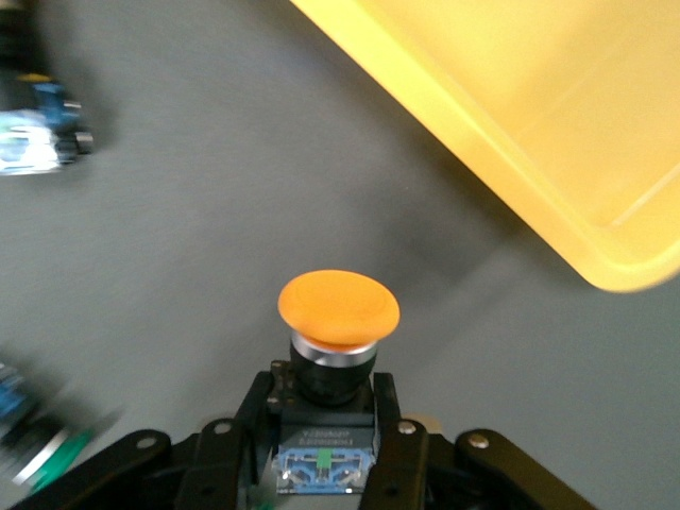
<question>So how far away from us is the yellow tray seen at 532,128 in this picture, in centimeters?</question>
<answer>Roughly 20.0 centimeters</answer>
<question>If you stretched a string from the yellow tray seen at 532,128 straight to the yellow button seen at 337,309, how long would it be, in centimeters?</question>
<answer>Roughly 14.2 centimeters</answer>
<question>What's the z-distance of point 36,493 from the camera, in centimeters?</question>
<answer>Roughly 9.3 centimeters</answer>
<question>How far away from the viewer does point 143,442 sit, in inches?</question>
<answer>Roughly 4.3 inches</answer>
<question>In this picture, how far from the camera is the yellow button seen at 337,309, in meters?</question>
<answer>Roughly 0.130 meters</answer>
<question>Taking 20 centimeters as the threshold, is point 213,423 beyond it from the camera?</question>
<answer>No</answer>
